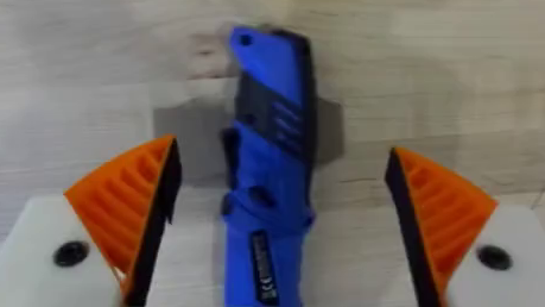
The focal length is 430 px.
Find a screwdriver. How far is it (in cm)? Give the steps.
Position in the image: (271, 200)
Edge pixels: (227, 182), (310, 186)
Size in pixels = √((310 - 227)² + (186 - 182)²) = 83 px
Real size ≈ 4.9 cm
Distance from the camera = focal length · real size / size in pixels = 430 · 4.9 / 83 = 25.4 cm
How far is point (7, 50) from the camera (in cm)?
25.2
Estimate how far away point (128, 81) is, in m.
0.263
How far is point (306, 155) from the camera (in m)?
0.249
